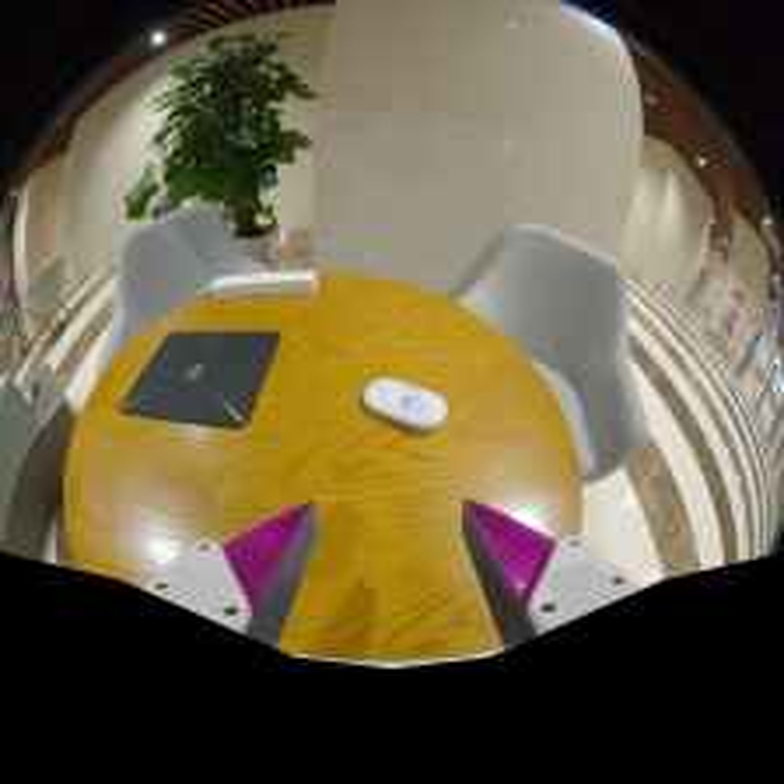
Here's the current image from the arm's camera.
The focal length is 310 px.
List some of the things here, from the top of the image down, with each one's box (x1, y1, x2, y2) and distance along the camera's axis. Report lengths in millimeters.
- gray chair: [98, 203, 266, 374]; 848 mm
- gray chair: [458, 224, 648, 483]; 937 mm
- white power strip: [206, 270, 318, 298]; 567 mm
- black mouse pad: [122, 332, 280, 427]; 394 mm
- white oval device: [364, 378, 448, 430]; 361 mm

